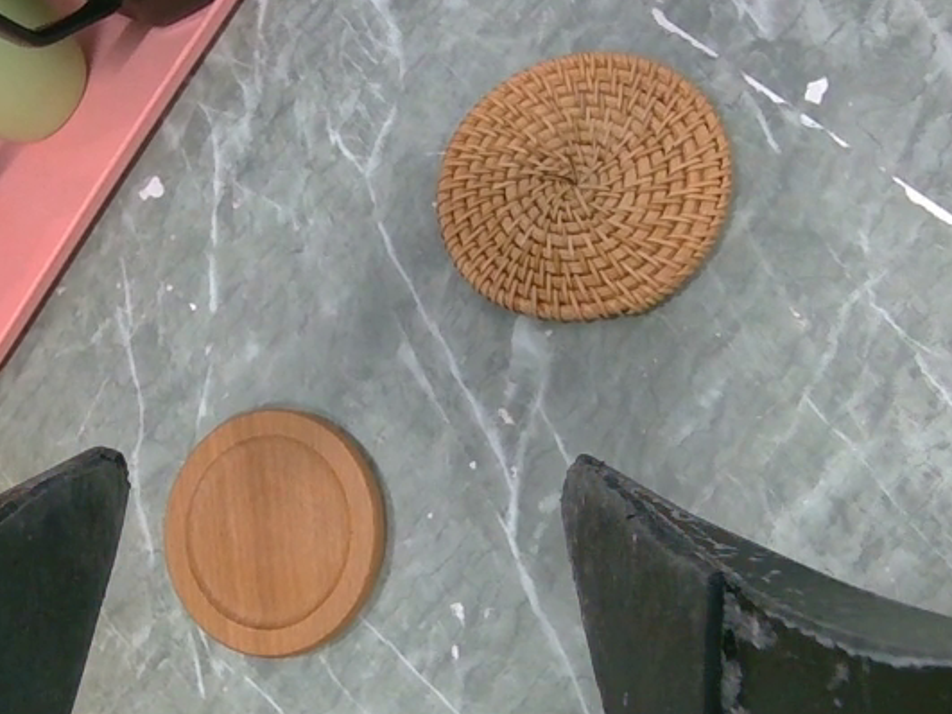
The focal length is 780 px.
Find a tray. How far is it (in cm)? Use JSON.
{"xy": [27, 189], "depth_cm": 37.1}
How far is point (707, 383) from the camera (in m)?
0.243
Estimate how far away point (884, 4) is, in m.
0.243
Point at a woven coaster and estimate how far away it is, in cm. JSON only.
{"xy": [587, 162], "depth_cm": 26.5}
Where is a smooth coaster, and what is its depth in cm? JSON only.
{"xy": [275, 506], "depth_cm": 28.5}
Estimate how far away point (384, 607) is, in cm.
27.0
